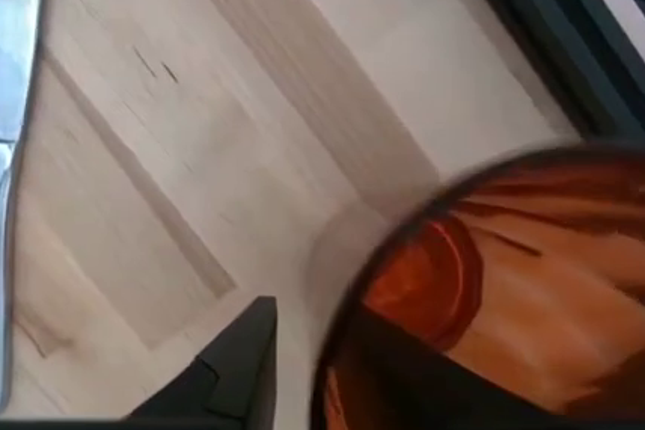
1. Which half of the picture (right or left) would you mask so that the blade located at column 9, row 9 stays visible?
Right.
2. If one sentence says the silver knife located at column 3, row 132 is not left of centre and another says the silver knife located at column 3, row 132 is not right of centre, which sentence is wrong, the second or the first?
The first.
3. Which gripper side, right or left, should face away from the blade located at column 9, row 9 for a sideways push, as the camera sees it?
Right.
